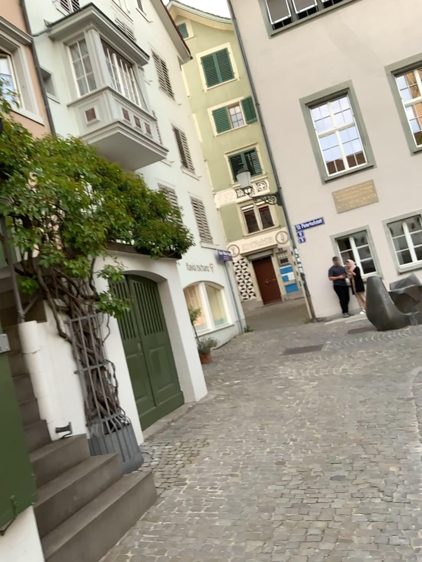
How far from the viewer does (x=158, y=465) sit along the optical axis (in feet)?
14.1

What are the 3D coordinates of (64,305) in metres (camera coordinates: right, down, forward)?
(-1.36, 0.24, 4.33)

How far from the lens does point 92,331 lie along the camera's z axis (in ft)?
15.0

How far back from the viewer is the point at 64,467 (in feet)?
11.0

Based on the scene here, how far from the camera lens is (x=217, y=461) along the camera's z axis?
13.8ft

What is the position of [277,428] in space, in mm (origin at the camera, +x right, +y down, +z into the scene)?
(672, 1536, 4871)

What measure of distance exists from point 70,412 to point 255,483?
173 centimetres

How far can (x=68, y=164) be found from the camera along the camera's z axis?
444cm

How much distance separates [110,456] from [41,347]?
1089mm

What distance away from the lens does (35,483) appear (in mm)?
3006

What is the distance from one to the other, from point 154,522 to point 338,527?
126 cm

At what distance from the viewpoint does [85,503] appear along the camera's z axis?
3.17m

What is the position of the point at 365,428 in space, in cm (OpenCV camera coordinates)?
(144, 140, 445)

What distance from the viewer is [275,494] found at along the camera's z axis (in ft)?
11.1

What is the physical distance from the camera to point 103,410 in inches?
175
